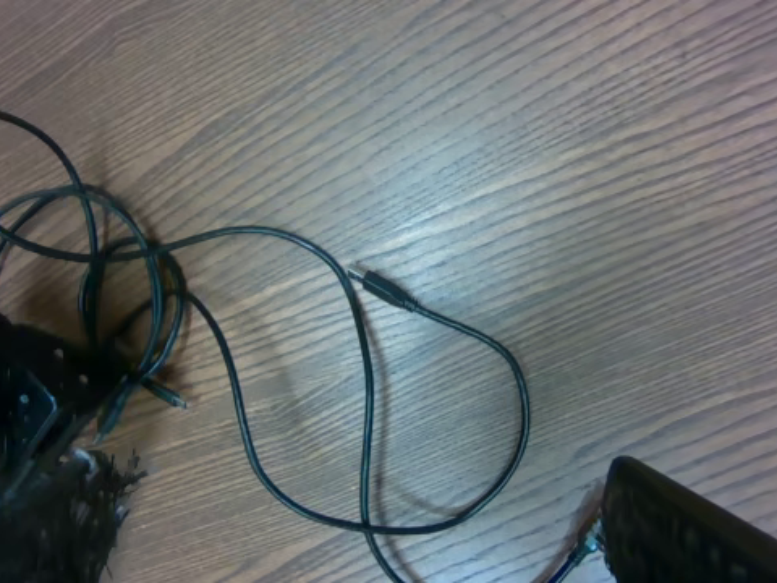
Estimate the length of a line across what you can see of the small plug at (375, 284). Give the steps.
Physical size ≈ 4.8 cm
Edge pixels: (350, 269), (414, 307)
Apparent size = sqrt((414 - 350)^2 + (307 - 269)^2) = 74 px
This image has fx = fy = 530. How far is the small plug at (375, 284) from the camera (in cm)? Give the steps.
Depth = focal length * physical size / apparent size = 530 * 4.8 / 74 = 34.4 cm
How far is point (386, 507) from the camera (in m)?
0.337
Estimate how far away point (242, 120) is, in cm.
35.0
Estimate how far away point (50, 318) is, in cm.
38.3
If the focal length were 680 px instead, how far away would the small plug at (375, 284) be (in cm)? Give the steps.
Depth = focal length * physical size / apparent size = 680 * 4.8 / 74 = 44.1 cm
